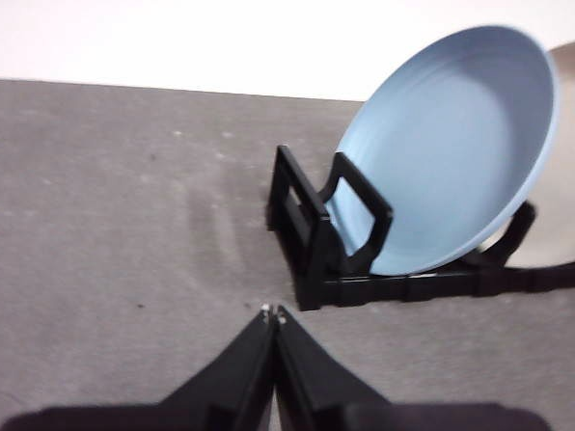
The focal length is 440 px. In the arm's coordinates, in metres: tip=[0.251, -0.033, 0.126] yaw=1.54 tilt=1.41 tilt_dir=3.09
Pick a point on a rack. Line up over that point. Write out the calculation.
Rack: at (331, 277)
Spot straight below the gripper: below the image
Offset right in the image ≈ 0.055 m
Offset up in the image ≈ 0.159 m
Image right, in the arm's axes = (cos(yaw), sin(yaw)) = (cos(1.54), sin(1.54)) = (0.031, 1.000)
Image up, in the arm's axes = (-sin(yaw), cos(yaw)) = (-1.000, 0.031)
Move = offset right × image right + offset up × image up = 0.055 × (0.031, 1.000) + 0.159 × (-1.000, 0.031) = (-0.157, 0.060) m
New position = tip + move = (0.251, -0.033) + (-0.157, 0.060) = (0.094, 0.027) m
Distance to move = √((-0.157)² + 0.060²) = 0.168 m
Lined up already (within 0.02 m)? 0.168 ≥ 0.02, so no
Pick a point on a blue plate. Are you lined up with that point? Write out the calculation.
Blue plate: at (450, 139)
Spot straight below the gripper: below the image
Offset right in the image ≈ 0.141 m
Offset up in the image ≈ 0.236 m
Image right, in the arm's axes = (cos(yaw), sin(yaw)) = (cos(1.54), sin(1.54)) = (0.031, 1.000)
Image up, in the arm's axes = (-sin(yaw), cos(yaw)) = (-1.000, 0.031)
Move = offset right × image right + offset up × image up = 0.141 × (0.031, 1.000) + 0.236 × (-1.000, 0.031) = (-0.232, 0.148) m
New position = tip + move = (0.251, -0.033) + (-0.232, 0.148) = (0.019, 0.115) m
Distance to move = √((-0.232)² + 0.148²) = 0.275 m
Lined up (within 0.02 m)? 0.275 ≥ 0.02, so no
